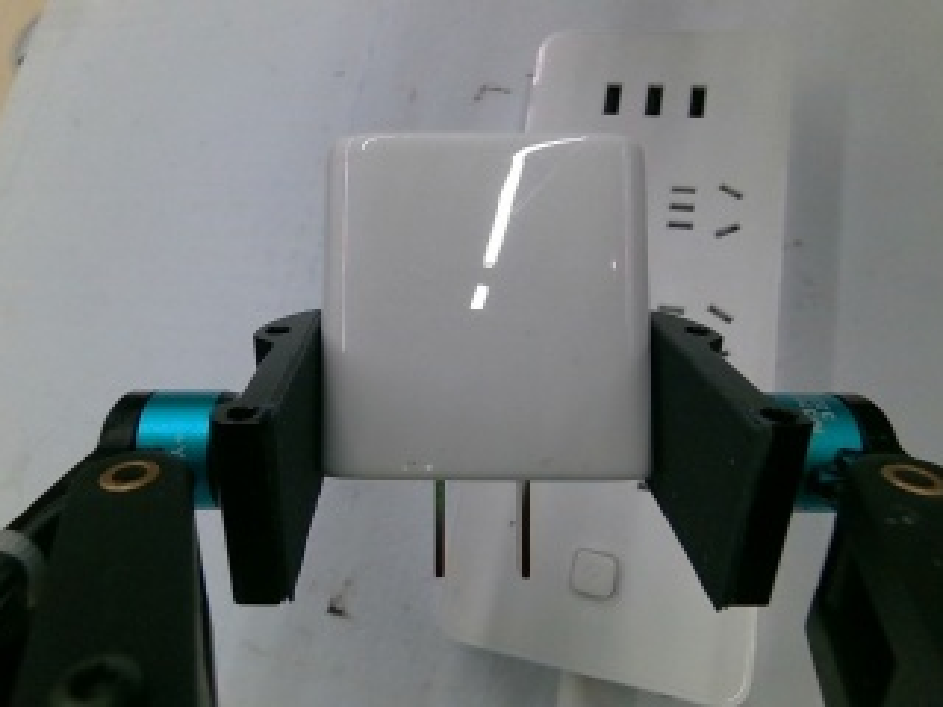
Assuming the glossy white square plug adapter and the power strip were identical in real size, which would cover more pixels, the power strip or the glossy white square plug adapter? -> the glossy white square plug adapter
If a lamp at the camera lit two equally pale objects, which would get less light, the power strip or the glossy white square plug adapter? -> the power strip
Scanning the photo bottom row first and moving up, which gets encountered earlier, the power strip or the glossy white square plug adapter? -> the power strip
